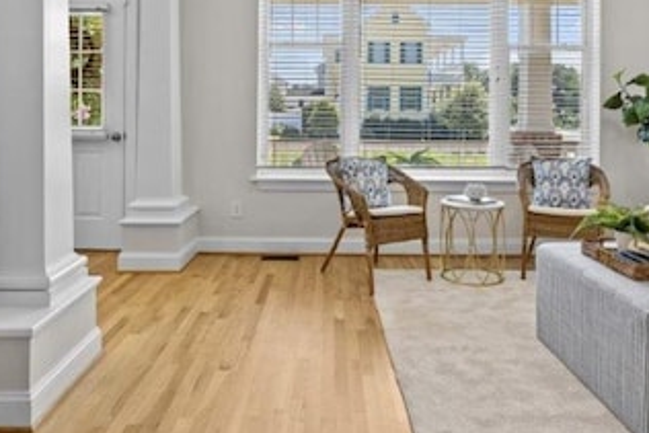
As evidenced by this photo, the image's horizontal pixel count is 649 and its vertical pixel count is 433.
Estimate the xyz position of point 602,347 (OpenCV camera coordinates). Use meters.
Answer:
(1.07, 0.49, 2.56)

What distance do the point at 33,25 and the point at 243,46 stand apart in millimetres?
2762

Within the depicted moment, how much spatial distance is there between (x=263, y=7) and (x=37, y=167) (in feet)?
10.1

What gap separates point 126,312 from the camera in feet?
12.6

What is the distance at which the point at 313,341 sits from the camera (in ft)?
11.1

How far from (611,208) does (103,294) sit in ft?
9.87

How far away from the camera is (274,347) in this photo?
3290mm

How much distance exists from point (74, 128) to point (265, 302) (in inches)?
96.5

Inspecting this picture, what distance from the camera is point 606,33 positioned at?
5.12 meters

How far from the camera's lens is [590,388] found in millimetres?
2722

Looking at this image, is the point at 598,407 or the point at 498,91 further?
the point at 498,91

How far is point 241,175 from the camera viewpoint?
17.4 feet

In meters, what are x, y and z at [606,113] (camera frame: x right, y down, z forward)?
(2.29, -0.84, 5.21)

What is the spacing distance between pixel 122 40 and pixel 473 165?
3.02 metres

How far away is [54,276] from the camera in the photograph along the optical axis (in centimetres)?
267

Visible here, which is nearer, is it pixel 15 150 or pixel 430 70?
pixel 15 150

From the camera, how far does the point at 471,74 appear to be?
5.24 meters

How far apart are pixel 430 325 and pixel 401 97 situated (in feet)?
7.48

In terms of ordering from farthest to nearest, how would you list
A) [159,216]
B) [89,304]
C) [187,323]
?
[159,216] → [187,323] → [89,304]

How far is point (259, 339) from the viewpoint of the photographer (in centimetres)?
341

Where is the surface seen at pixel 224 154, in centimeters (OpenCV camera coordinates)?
(-80, -51, 528)

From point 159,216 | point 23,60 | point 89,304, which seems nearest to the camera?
point 23,60

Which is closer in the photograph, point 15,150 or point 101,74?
point 15,150
